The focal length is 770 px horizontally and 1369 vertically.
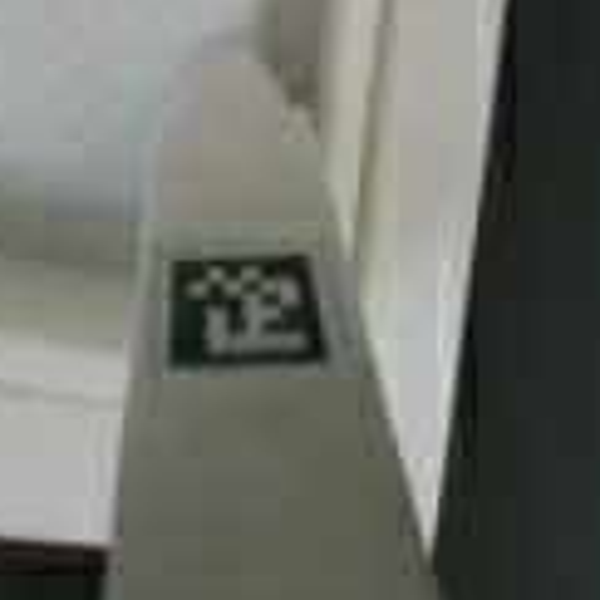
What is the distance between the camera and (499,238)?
0.20m

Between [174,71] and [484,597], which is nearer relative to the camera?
[174,71]

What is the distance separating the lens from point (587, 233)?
0.20 metres

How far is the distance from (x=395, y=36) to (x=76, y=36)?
0.236ft

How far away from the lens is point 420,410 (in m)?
0.18

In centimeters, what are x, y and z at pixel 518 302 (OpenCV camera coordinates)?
(5.5, 0.0, 20.4)

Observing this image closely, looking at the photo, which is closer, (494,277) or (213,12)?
(213,12)

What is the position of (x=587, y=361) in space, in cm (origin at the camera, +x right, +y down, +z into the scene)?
(7.3, 0.9, 21.0)

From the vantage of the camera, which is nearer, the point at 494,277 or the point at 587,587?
the point at 494,277

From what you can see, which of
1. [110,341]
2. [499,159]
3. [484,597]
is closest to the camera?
[110,341]

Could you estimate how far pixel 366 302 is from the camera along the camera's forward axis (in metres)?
0.17

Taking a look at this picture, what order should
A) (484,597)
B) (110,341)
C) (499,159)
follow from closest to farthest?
(110,341) < (499,159) < (484,597)

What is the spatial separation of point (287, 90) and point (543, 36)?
0.195 ft

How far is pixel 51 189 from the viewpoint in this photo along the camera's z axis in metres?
0.18

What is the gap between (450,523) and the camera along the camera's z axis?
0.22m

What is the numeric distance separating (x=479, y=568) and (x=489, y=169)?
0.07 m

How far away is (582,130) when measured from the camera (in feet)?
0.64

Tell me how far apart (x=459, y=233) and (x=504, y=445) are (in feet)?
0.19

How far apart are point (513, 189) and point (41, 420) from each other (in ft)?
0.38

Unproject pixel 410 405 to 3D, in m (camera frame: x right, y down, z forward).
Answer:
(0.024, 0.013, 0.176)

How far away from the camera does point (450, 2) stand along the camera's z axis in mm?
157

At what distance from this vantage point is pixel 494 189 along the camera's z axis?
196mm
